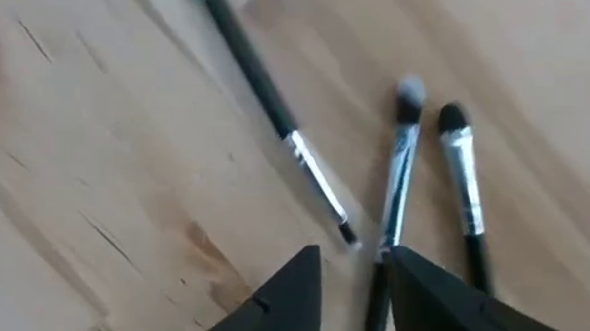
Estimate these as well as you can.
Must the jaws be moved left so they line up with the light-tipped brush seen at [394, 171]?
no
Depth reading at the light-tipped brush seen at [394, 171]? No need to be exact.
around 12 cm
